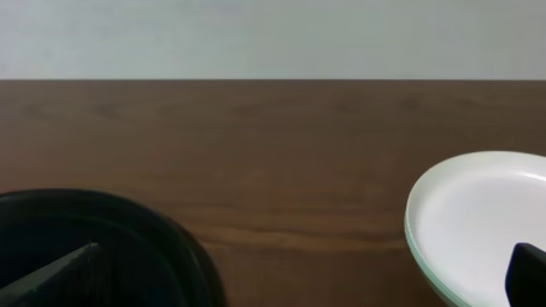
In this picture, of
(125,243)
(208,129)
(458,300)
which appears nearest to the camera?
(458,300)

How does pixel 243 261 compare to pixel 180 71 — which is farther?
pixel 180 71

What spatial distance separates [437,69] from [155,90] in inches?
16.84

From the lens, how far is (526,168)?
0.352 metres

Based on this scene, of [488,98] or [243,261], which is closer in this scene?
[243,261]

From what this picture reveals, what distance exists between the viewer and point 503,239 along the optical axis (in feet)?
1.025

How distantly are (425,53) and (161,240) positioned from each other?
0.446 metres

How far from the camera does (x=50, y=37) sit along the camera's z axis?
64.1 cm

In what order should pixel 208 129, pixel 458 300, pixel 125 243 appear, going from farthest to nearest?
pixel 208 129 > pixel 125 243 > pixel 458 300

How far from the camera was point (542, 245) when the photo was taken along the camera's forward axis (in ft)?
0.996

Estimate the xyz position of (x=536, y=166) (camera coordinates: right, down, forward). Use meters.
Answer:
(0.240, 0.012, 0.348)

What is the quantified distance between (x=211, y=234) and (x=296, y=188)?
0.310 feet

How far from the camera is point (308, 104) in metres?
0.551

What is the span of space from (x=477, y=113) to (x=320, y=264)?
1.060ft

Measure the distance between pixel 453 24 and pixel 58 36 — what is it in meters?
0.595

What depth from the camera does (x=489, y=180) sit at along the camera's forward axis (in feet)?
1.173

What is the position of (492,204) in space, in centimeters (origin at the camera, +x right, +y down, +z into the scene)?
(19.3, 4.5, 34.2)

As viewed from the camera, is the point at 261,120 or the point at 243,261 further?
the point at 261,120

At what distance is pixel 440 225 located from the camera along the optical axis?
328 millimetres

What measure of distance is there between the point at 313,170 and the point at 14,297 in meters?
0.362

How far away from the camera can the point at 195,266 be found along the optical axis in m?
0.308

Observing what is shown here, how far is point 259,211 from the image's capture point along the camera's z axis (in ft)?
1.234

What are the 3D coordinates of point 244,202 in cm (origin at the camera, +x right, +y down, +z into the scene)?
(-2.6, 4.6, 38.8)
